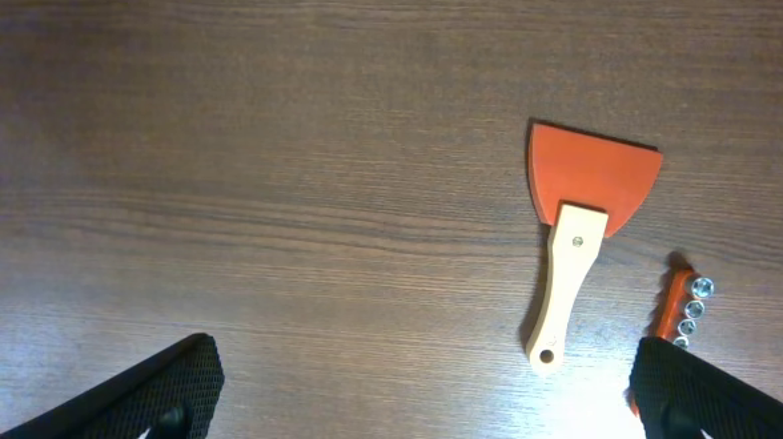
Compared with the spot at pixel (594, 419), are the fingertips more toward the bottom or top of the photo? top
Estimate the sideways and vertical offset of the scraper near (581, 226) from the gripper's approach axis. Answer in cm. 11.3 cm to the right; 7.7 cm down
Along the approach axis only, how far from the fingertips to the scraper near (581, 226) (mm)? 204 mm
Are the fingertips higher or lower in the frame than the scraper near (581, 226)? lower
